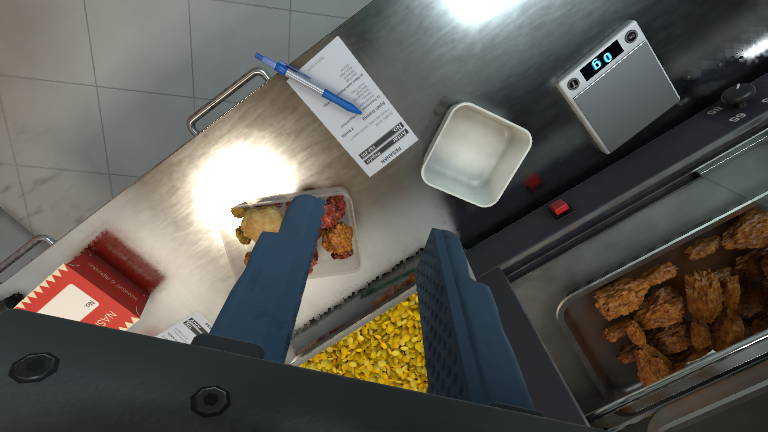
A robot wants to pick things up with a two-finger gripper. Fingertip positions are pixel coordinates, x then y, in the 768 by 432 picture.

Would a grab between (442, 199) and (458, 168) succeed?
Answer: Yes

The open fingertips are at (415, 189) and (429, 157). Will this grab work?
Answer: No

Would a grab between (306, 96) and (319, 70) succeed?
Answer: Yes

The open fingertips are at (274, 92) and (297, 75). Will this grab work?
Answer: No

